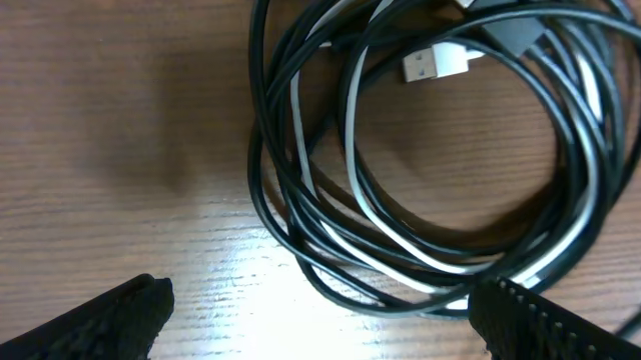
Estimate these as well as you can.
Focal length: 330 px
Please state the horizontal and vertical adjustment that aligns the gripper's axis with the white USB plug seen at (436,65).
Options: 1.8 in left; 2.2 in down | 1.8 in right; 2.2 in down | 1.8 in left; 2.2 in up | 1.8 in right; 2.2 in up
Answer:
1.8 in right; 2.2 in up
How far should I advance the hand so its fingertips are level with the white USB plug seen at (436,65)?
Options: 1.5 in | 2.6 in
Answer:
2.6 in
